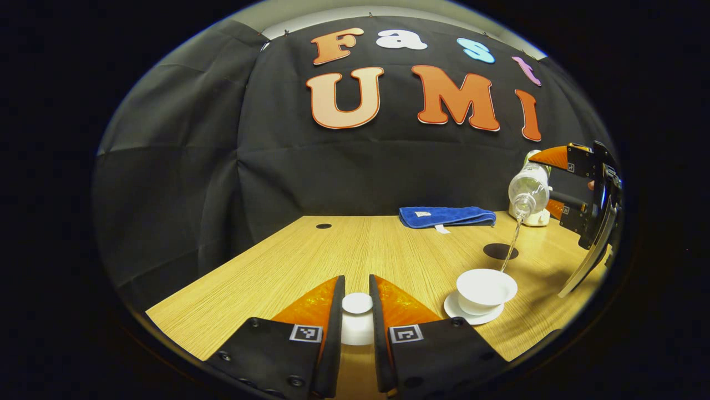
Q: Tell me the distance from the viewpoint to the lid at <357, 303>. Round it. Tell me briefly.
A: Around 10 centimetres.
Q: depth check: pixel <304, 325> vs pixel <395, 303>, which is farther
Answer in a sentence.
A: It's pixel <395, 303>.
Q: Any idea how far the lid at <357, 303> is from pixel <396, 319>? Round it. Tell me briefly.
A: approx 3 centimetres
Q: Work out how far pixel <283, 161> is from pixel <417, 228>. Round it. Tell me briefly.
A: Straight line: 58 centimetres.
